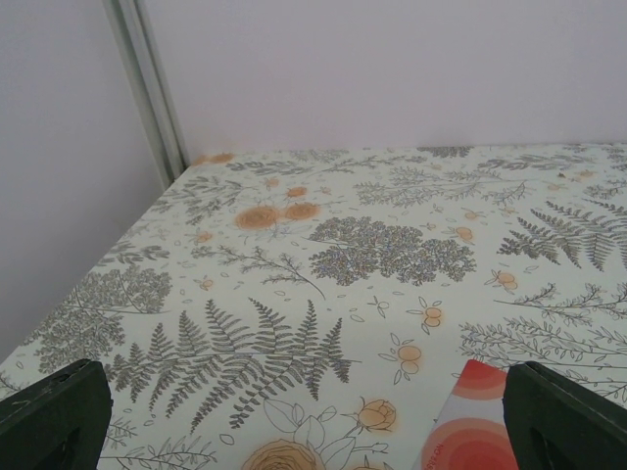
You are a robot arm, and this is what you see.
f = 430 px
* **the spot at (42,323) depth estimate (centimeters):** 29.8
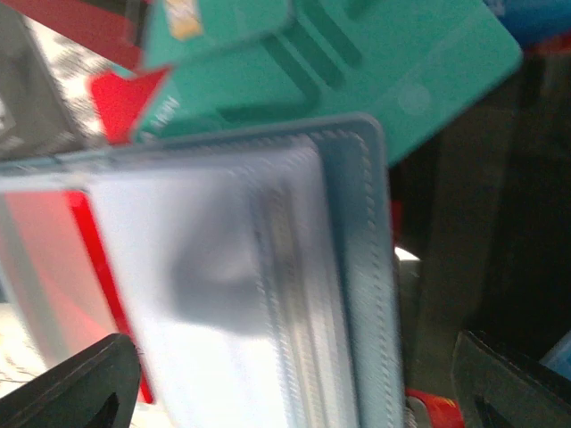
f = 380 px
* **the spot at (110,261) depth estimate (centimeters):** 11.9
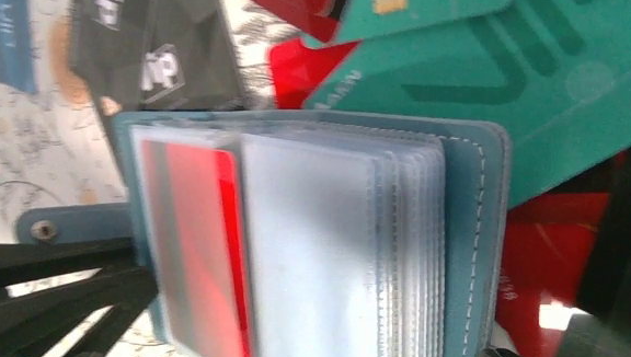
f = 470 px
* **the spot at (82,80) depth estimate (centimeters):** 20.7
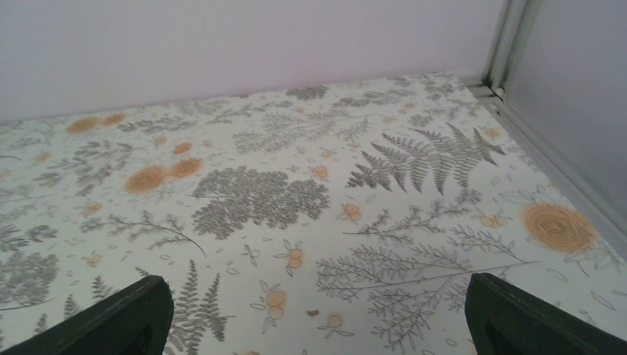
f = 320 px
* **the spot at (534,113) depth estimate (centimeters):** 37.7
